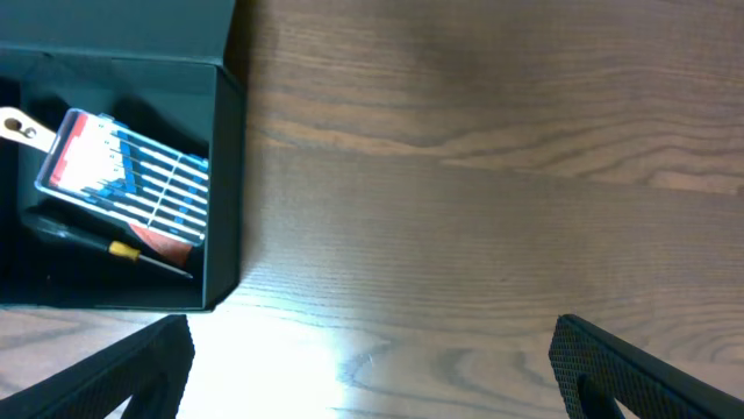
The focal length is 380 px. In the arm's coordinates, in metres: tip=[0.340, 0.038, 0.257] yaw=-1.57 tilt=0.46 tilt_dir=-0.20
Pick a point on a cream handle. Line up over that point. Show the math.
Cream handle: pixel (21, 129)
Where the gripper would land: (341, 250)
Offset right in the picture ≈ -0.265 m
Offset up in the picture ≈ 0.102 m
Picture right, in the arm's axes = (cos(yaw), sin(yaw)) = (cos(-1.57), sin(-1.57)) = (0.001, -1.000)
Picture up, in the arm's axes = (-sin(yaw), cos(yaw)) = (1.000, 0.001)
Move = offset right · picture right + offset up · picture up = -0.265 · (0.001, -1.000) + 0.102 · (1.000, 0.001) = (0.102, 0.265) m
New position = tip + move = (0.340, 0.038) + (0.102, 0.265) = (0.442, 0.303) m
Distance to move = √(0.102² + 0.265²) = 0.284 m
Lined up before moving (within 0.02 m)? 0.284 ≥ 0.02, so no
